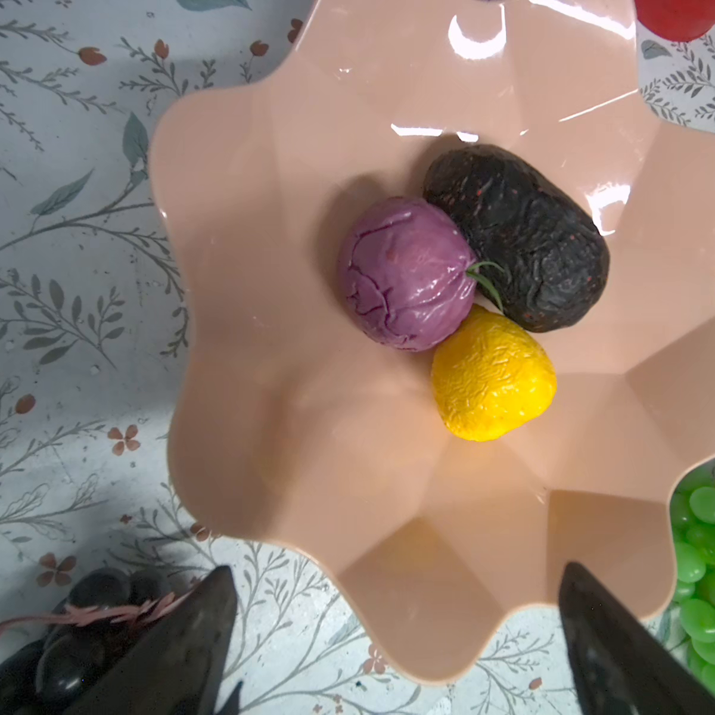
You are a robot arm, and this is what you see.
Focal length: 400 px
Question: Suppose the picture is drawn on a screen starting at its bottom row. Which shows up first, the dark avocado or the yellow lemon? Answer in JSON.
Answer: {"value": "the yellow lemon"}

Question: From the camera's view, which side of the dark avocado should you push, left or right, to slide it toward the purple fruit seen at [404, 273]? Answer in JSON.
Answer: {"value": "right"}

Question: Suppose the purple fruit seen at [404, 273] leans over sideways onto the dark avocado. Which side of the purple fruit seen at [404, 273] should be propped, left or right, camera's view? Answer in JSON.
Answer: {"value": "right"}

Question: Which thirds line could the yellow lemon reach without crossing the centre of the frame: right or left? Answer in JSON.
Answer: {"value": "right"}

